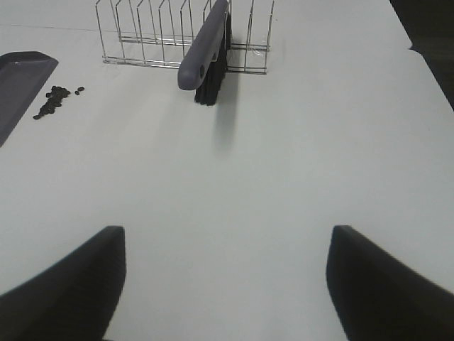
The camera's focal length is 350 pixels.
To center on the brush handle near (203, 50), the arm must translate left.
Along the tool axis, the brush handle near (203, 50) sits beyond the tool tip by 36 centimetres.
